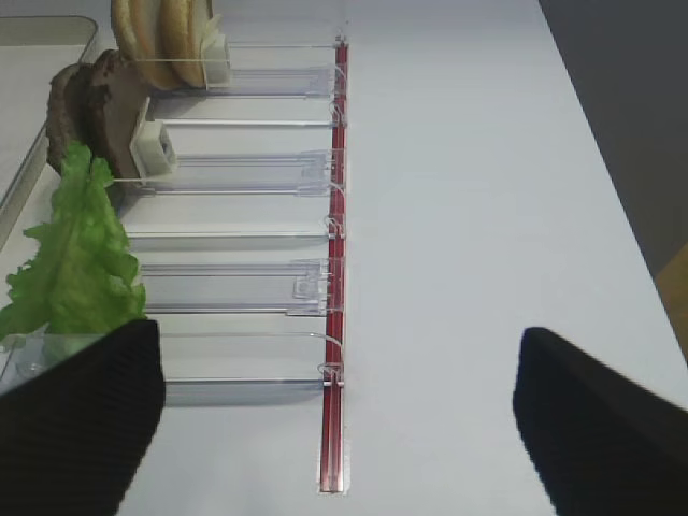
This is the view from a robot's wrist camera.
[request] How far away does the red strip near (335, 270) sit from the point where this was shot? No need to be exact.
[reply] 34 cm.
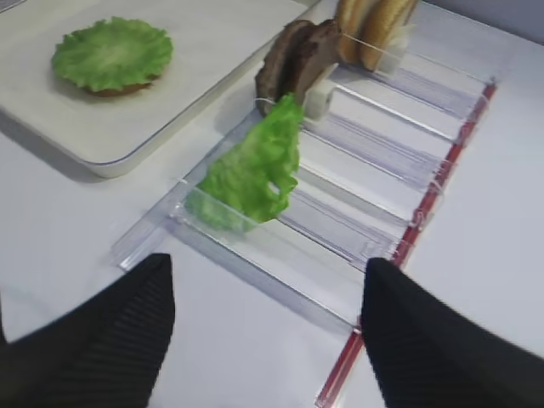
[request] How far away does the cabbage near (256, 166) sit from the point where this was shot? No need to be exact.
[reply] 29 cm.
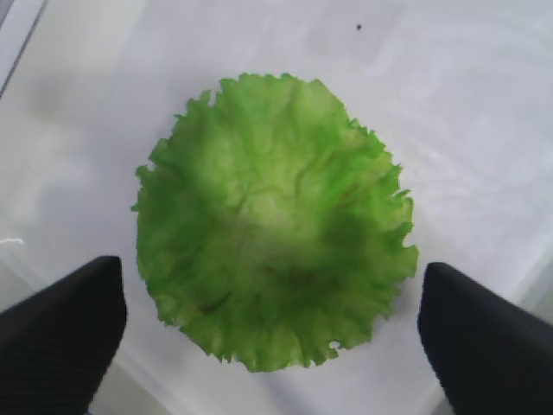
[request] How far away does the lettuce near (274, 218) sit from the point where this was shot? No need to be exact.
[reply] 17 cm.
